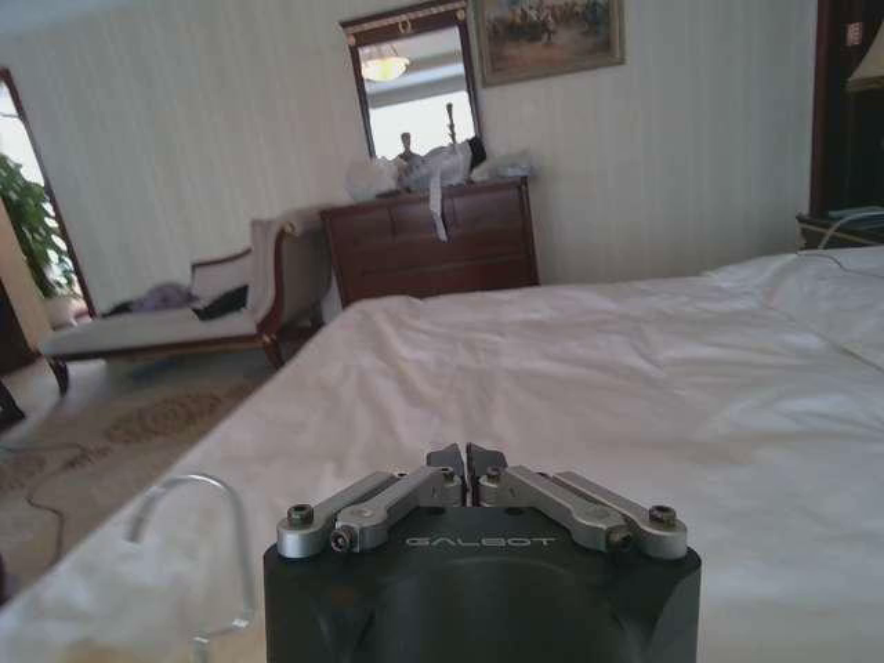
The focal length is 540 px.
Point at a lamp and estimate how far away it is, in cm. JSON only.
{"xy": [384, 65], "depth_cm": 321.4}
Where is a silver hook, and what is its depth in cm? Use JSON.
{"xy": [243, 618], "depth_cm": 50.8}
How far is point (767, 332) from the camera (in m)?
0.97
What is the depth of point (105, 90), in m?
3.59
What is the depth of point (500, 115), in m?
3.25
